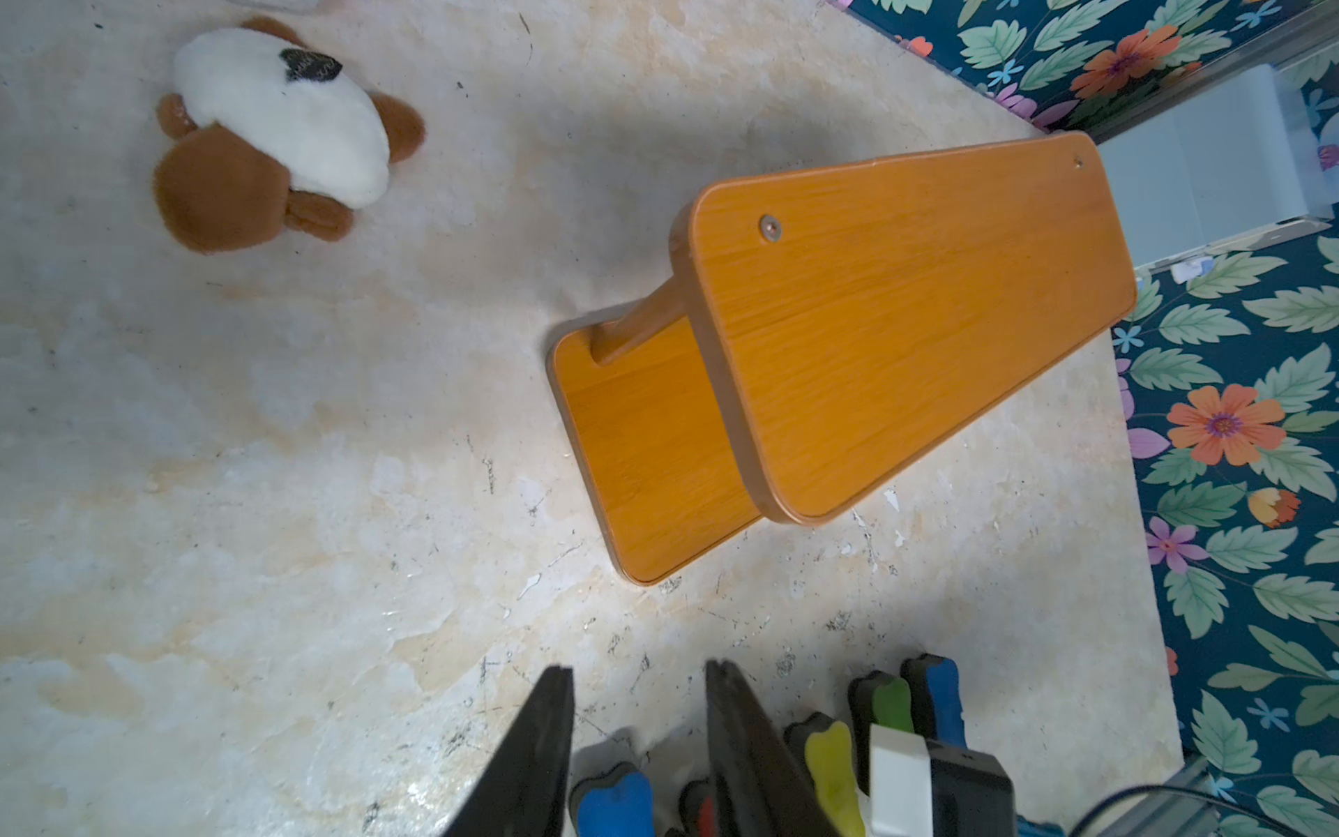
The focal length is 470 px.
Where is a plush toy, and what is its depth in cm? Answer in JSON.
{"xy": [286, 149], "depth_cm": 18.4}
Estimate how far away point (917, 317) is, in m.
0.164
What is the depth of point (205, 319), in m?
0.191
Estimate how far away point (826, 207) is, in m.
0.149
